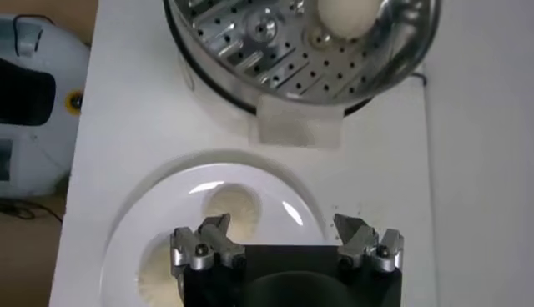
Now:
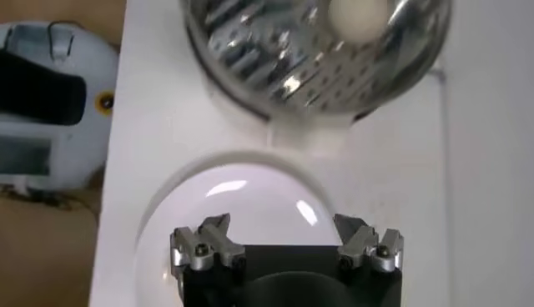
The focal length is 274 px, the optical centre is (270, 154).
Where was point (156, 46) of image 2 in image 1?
[132, 37]
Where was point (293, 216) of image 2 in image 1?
[280, 218]
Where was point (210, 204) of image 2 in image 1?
[189, 206]
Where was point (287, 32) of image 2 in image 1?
[273, 23]
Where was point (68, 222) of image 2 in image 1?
[30, 232]
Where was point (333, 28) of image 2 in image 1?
[321, 21]
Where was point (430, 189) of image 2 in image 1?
[414, 191]
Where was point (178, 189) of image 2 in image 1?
[154, 190]
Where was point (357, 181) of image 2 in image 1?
[343, 183]
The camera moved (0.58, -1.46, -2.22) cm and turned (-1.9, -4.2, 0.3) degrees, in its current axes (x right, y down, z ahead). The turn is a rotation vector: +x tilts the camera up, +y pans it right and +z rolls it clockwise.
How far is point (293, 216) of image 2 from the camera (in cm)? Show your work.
Same point in image 1: (280, 218)
Lens distortion: small
Corrected for the turn = (280, 218) rotated by (1.9, 4.2, -0.3) degrees = (300, 209)
Parallax in x = 300 - 293 = 7 px, too small to triangulate
Estimated depth: about 45.2 cm
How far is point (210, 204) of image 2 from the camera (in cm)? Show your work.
Same point in image 1: (189, 206)
Lens distortion: small
Corrected for the turn = (189, 206) rotated by (1.9, 4.2, -0.3) degrees = (211, 196)
Parallax in y = 196 - 204 = -8 px, too small to triangulate
Estimated depth: about 43.2 cm
